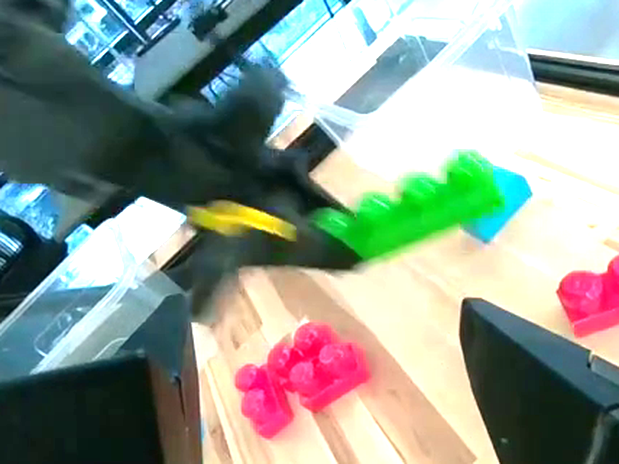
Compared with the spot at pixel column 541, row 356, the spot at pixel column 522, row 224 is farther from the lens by 327 millimetres.
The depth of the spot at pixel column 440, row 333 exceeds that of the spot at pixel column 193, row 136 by 108 millimetres.
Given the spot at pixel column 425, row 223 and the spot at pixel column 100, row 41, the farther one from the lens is the spot at pixel column 100, row 41.
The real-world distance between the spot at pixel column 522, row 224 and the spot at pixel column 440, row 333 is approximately 121 millimetres.
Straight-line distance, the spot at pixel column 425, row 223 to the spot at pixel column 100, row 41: 3458 millimetres.
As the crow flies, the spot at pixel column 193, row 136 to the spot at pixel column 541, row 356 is 239 millimetres.
